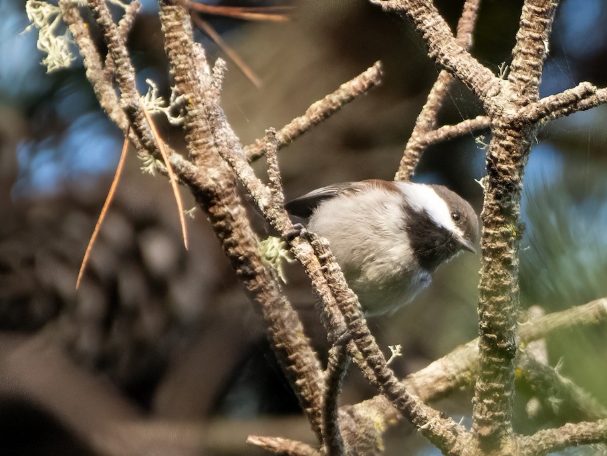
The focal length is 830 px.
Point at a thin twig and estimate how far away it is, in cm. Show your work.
Location: (320, 110)
Endpoints: (248, 158), (381, 69)
Span in the image = sqrt((381 - 248)**2 + (158 - 69)**2) = 160 px
Real span ~ 6.3 cm
Depth = focal length * real span / span in the image = 830 * 6.3 / 160 = 32.7 cm
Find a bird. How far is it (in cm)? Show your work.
Location: (389, 235)
Endpoints: (285, 208), (476, 246)
Span in the image = sqrt((476 - 285)**2 + (246 - 208)**2) = 195 px
Real span ~ 9.6 cm
Depth = focal length * real span / span in the image = 830 * 9.6 / 195 = 40.9 cm
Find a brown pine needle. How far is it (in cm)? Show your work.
Location: (103, 213)
Endpoints: (75, 288), (127, 134)
Span in the image = sqrt((127 - 75)**2 + (288 - 134)**2) = 163 px
Real span ~ 6.3 cm
Depth = focal length * real span / span in the image = 830 * 6.3 / 163 = 32.1 cm
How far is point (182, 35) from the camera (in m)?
0.335
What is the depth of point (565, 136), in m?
0.306
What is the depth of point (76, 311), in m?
0.384
